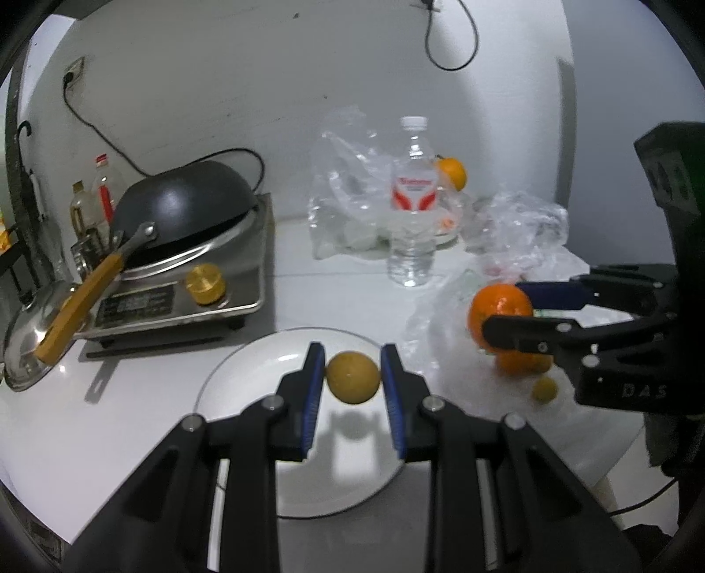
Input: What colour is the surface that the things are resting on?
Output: White
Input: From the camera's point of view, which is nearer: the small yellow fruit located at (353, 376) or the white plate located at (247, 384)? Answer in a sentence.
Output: For the small yellow fruit located at (353, 376) versus the white plate located at (247, 384), closer to the camera is the small yellow fruit.
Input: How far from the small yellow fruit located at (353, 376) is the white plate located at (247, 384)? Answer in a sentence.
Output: Between the white plate located at (247, 384) and the small yellow fruit located at (353, 376), the distance is 6.1in.
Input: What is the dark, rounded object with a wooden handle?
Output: A wok
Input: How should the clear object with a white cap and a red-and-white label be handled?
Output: Grip it gently around the middle and keep it upright so it doesn't get crushed or tip over.
